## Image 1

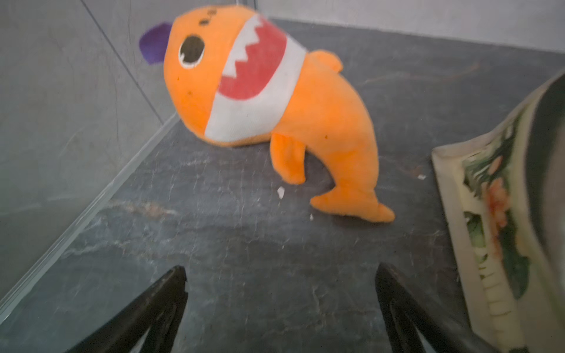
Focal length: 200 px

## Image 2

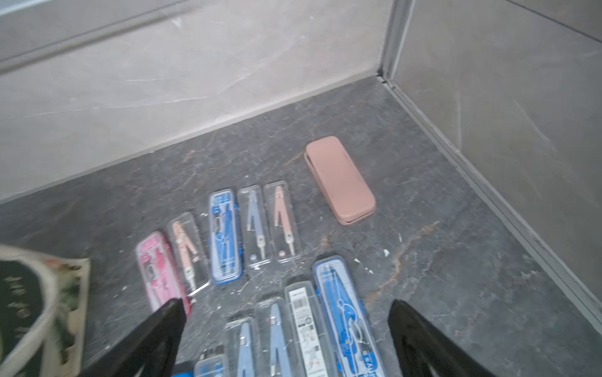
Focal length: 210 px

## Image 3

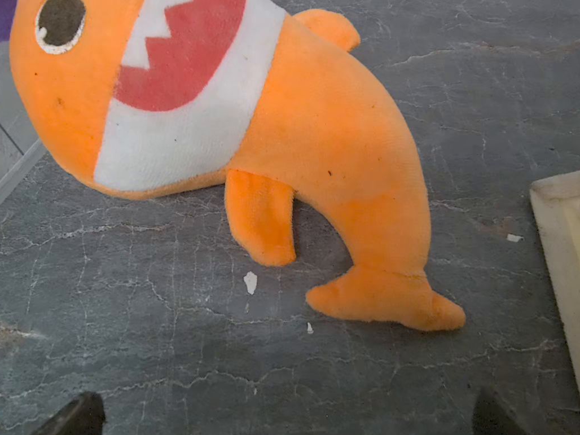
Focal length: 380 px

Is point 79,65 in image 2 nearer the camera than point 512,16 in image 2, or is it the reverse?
Point 512,16 in image 2.
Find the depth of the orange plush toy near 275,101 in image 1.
14.8 cm.
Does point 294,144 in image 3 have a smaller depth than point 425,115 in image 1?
Yes.
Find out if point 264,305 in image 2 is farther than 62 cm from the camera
No.
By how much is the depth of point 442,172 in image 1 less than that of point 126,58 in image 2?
21.9 cm.
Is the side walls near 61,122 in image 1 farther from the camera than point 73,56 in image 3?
Yes.
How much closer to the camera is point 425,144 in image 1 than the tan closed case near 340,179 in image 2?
18.6 cm.
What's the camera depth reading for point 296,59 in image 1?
15.0 cm.
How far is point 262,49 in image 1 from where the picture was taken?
14.2 cm.
